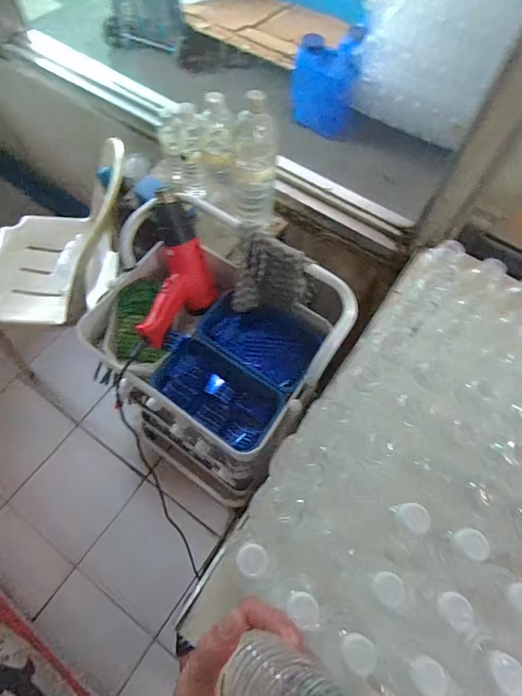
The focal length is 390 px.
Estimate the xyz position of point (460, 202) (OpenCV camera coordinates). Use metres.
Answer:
(0.329, -0.240, 0.644)

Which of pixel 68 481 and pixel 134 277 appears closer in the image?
pixel 134 277

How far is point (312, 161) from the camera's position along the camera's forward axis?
2.357 metres

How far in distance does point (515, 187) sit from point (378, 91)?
1.525m

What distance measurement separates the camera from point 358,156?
216.1 cm

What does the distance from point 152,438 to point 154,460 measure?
64 mm

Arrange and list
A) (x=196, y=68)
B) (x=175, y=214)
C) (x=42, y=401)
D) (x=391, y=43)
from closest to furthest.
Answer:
(x=175, y=214) < (x=42, y=401) < (x=391, y=43) < (x=196, y=68)

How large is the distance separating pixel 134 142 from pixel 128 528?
43.00 inches

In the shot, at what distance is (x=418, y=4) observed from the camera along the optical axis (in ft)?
4.960

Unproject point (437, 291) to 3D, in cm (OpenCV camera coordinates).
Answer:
(22.8, -7.3, 51.0)

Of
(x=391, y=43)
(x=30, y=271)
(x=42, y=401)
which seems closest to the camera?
(x=30, y=271)

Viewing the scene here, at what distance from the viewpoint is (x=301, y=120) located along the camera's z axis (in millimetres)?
2156

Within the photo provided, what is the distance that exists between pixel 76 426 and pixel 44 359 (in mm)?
253

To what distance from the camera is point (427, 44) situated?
62.43 inches

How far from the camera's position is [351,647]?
1.083ft

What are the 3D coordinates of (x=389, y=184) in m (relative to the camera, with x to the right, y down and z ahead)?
(0.704, -0.903, 2.149)

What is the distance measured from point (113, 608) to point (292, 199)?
1.193 metres

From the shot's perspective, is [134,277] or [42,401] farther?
[42,401]

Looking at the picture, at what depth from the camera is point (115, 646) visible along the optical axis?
1.083 metres

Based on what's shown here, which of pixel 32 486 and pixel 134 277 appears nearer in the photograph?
pixel 134 277

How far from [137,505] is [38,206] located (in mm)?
1417

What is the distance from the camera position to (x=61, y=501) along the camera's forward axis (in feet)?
3.863

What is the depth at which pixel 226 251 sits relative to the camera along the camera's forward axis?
0.851 m
